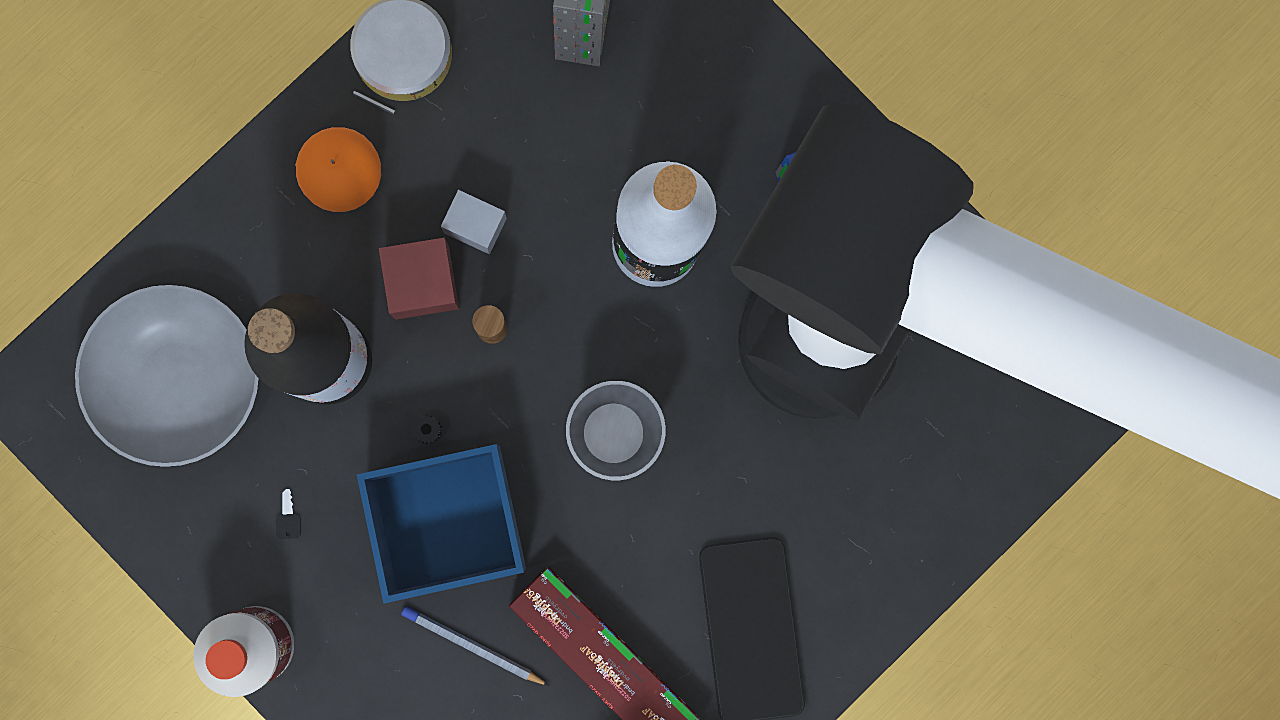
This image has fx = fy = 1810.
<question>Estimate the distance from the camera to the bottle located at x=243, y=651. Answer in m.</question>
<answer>roughly 1.40 m</answer>
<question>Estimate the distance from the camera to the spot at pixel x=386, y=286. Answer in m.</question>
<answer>roughly 1.50 m</answer>
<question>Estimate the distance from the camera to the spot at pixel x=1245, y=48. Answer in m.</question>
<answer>roughly 2.52 m</answer>
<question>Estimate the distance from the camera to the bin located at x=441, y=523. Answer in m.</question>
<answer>roughly 1.54 m</answer>
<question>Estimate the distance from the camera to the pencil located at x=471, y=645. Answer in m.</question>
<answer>roughly 1.53 m</answer>
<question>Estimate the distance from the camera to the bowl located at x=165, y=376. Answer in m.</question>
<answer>roughly 1.54 m</answer>
